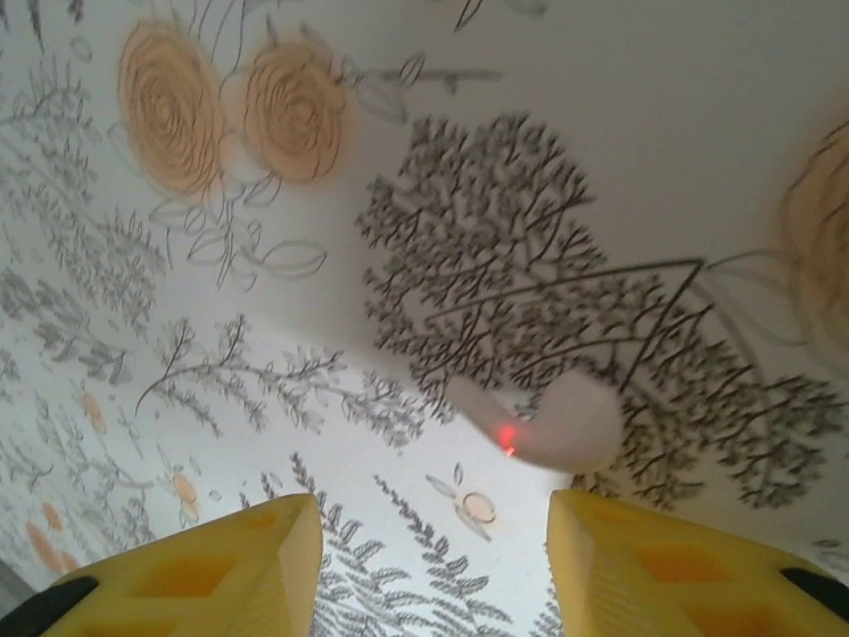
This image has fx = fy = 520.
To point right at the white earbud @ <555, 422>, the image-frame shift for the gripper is up.
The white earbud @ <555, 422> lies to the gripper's right.
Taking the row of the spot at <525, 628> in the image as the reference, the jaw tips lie above it.
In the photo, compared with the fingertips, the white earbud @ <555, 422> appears higher.
